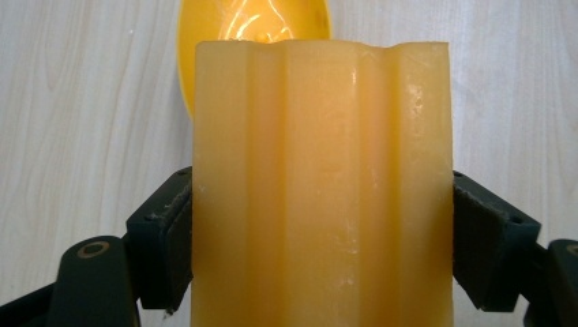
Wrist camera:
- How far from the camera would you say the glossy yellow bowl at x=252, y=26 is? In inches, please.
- About 7.4 inches
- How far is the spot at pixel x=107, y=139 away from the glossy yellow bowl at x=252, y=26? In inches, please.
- About 5.0 inches
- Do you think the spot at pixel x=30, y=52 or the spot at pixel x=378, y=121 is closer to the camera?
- The spot at pixel x=378, y=121
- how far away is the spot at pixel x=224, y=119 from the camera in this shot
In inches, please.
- About 3.0 inches
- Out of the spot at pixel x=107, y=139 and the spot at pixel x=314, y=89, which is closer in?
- The spot at pixel x=314, y=89
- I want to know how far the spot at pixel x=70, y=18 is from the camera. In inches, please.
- About 8.4 inches
